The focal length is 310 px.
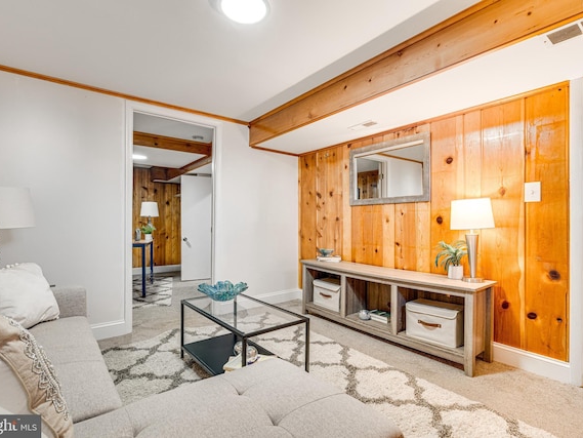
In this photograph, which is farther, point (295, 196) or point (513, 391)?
point (295, 196)

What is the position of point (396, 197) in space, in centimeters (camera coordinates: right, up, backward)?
(105, 21, -306)

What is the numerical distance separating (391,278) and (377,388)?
899mm

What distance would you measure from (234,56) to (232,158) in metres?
1.54

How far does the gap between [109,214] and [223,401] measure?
2.42m

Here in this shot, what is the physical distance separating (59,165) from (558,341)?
4.03 meters

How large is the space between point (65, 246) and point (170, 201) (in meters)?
4.27

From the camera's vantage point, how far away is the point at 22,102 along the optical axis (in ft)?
8.27

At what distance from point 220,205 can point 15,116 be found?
1877mm

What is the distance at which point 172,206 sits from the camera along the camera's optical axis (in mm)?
6865

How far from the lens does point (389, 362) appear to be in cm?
229

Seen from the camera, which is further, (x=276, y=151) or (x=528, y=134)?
(x=276, y=151)

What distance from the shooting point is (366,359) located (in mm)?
2337

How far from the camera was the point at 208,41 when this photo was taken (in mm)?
2052

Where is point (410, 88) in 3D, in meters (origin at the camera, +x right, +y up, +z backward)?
(0.83, 0.91, -2.13)

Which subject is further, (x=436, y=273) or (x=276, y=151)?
(x=276, y=151)

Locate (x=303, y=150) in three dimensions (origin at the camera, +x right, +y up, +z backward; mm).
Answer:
(163, 894, -4017)

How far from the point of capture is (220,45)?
2.10 meters

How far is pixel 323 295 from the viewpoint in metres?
3.34

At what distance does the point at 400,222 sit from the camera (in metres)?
3.06

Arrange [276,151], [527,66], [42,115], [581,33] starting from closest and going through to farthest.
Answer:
1. [581,33]
2. [527,66]
3. [42,115]
4. [276,151]

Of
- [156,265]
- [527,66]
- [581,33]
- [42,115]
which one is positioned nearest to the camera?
[581,33]

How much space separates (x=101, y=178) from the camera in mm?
2844
